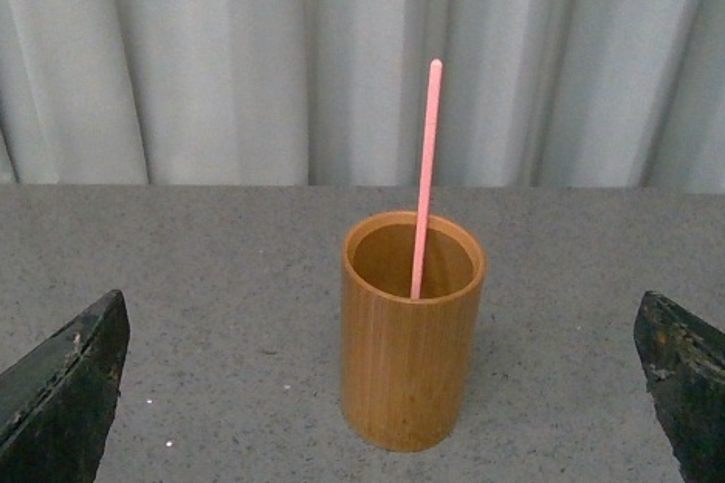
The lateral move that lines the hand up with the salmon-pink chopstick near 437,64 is 6 centimeters to the right.
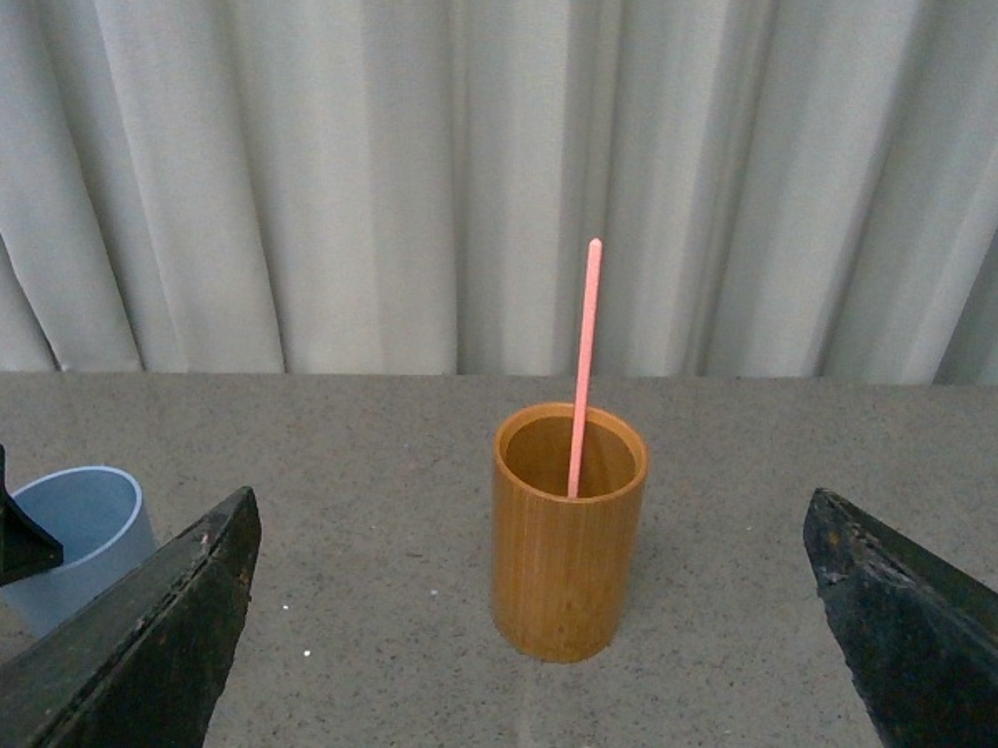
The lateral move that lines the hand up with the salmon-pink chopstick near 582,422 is 6 centimeters to the right.
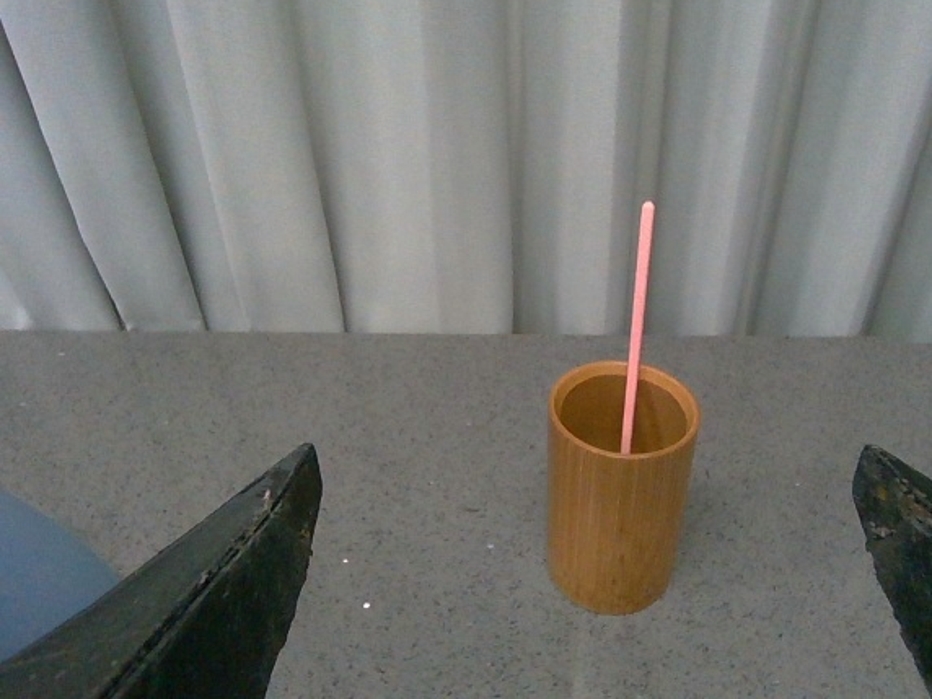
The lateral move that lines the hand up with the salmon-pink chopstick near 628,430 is 5 centimeters to the right.
